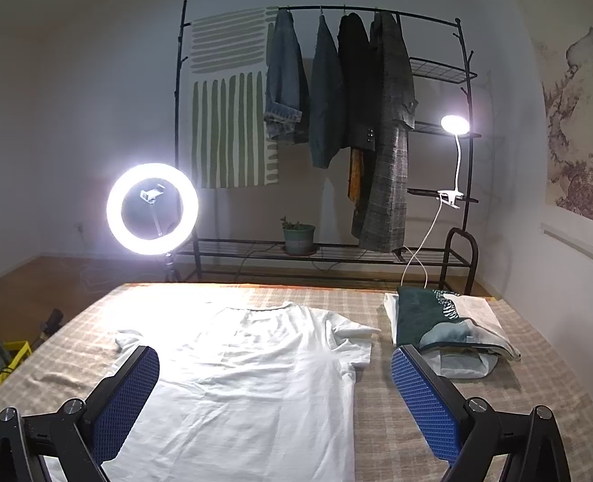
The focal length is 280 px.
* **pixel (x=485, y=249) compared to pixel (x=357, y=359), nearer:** Pixel (x=357, y=359)
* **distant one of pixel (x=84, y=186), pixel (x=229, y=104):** Pixel (x=84, y=186)
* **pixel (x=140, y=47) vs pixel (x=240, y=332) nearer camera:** Pixel (x=240, y=332)
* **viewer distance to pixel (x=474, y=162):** 1.41 metres
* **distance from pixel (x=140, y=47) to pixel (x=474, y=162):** 2.39 metres
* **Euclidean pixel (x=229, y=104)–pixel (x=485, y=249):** 1.67 metres
